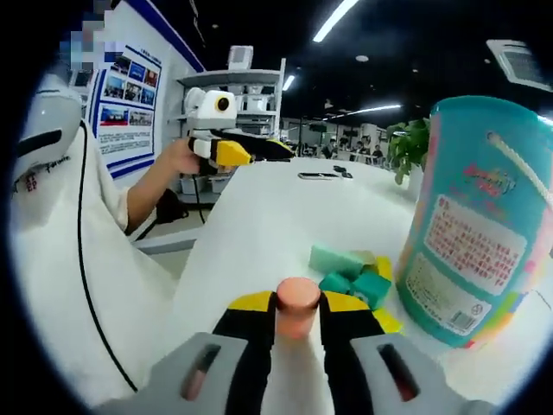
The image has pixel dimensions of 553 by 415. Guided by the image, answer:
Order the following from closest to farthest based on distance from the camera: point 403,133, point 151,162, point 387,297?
point 387,297 → point 403,133 → point 151,162

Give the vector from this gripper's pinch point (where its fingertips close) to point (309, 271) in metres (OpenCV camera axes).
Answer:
(0.011, 0.014, 0.075)

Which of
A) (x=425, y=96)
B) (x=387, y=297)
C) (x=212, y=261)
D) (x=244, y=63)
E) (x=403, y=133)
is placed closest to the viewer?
(x=387, y=297)

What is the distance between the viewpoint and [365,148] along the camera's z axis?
5652mm

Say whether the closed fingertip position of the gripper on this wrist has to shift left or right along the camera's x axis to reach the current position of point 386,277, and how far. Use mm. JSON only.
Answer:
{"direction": "right", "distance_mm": 83}

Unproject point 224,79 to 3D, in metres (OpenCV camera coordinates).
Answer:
(-0.930, -1.828, 1.907)

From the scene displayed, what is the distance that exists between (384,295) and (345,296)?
0.199 feet

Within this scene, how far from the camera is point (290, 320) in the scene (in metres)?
0.106

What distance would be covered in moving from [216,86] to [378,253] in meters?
3.054

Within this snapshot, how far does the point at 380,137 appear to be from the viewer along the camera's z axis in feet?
17.062

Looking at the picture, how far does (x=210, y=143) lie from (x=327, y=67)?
4.070 m

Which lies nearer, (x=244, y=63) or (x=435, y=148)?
(x=435, y=148)

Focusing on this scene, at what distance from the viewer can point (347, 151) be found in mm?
6044

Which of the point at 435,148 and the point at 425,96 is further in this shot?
the point at 425,96

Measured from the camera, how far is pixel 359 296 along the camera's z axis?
139 mm

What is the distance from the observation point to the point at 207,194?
7.715ft

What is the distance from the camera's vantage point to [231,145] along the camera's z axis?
0.626ft

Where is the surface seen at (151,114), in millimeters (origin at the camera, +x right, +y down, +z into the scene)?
(-1574, -1092, 1367)

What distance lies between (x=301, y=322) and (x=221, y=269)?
12.2cm

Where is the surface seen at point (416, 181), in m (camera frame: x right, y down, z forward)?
(0.433, -0.101, 0.509)

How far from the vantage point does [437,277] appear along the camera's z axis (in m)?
0.108

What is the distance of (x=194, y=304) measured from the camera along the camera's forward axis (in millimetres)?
136

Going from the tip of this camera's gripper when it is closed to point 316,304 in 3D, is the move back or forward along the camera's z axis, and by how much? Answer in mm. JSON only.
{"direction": "back", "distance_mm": 22}

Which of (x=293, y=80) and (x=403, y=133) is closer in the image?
(x=403, y=133)

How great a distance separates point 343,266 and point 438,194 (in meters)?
0.122

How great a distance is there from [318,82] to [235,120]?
4.763m

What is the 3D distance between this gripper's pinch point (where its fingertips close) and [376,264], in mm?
91
